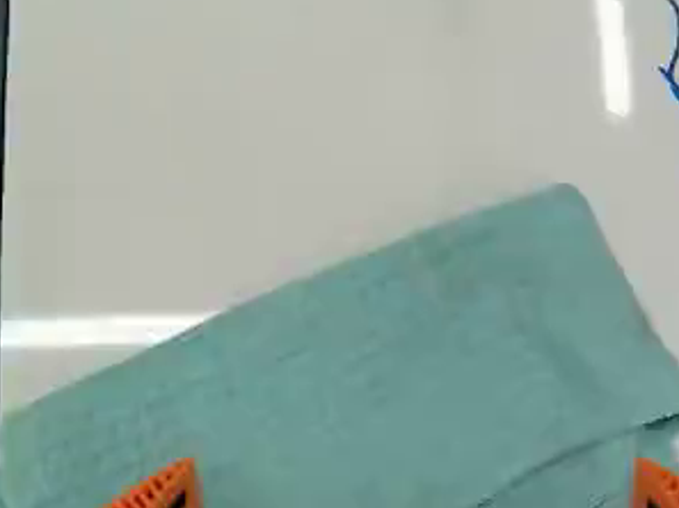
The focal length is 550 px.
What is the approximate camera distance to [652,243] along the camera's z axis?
21.5 cm

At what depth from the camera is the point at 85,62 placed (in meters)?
0.259

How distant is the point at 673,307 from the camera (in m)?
0.207

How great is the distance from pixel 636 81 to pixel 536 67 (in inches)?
1.73

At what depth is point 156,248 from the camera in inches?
9.15

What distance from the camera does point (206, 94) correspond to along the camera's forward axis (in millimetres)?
250

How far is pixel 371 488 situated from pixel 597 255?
12.0 cm

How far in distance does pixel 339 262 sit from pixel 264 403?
64 mm

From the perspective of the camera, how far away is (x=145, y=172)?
0.794 feet

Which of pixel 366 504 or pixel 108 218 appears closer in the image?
pixel 366 504

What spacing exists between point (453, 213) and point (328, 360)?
0.081 m

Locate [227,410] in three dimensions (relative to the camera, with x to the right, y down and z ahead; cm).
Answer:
(-4.0, 5.6, 19.4)

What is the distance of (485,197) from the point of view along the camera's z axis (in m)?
0.227

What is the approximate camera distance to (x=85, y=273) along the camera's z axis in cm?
23.2

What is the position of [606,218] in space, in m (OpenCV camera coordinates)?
(0.110, -0.015, 0.220)

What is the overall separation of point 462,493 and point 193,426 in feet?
0.318

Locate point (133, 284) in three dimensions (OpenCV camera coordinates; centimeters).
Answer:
(-8.0, 1.4, 22.9)

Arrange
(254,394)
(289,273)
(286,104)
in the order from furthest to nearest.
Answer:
(286,104)
(289,273)
(254,394)

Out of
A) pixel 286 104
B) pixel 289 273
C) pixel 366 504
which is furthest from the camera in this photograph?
pixel 286 104

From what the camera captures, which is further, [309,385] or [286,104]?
[286,104]

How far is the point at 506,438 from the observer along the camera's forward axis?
0.175 m

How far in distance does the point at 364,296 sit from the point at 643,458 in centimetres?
11.2
